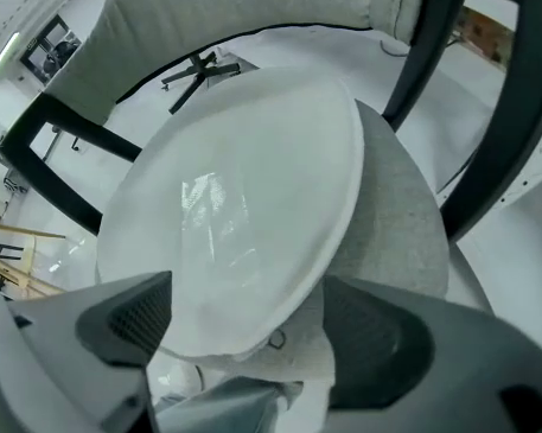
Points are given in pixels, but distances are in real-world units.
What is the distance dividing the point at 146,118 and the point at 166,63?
147.9cm

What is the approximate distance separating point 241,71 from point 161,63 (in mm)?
1154

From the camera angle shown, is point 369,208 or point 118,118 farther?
point 118,118

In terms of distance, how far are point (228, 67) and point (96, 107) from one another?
1.13 meters

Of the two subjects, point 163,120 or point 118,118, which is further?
point 118,118

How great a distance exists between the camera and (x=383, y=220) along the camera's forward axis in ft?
0.48

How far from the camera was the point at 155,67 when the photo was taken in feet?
0.67

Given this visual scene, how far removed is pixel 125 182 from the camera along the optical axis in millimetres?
226

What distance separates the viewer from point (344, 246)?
0.15 meters

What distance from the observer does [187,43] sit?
19.7 centimetres

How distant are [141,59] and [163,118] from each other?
1.24 meters

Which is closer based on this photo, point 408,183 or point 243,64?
point 408,183

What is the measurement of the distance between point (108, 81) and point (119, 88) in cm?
2.3

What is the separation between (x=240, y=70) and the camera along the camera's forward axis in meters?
1.05

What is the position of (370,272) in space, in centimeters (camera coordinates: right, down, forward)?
(7.9, 4.5, 13.5)

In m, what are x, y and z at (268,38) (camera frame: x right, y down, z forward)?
(0.023, -1.178, 0.856)

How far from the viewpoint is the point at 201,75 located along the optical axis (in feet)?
3.17

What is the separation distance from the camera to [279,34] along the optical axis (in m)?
0.84

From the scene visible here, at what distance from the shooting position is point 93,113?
0.576ft

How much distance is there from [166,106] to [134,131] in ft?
1.24

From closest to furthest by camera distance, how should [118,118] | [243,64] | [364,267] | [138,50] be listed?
[364,267], [138,50], [243,64], [118,118]

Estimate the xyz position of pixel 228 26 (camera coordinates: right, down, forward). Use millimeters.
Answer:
(-61, -309, 191)

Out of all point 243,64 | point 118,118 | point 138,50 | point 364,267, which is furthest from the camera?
point 118,118
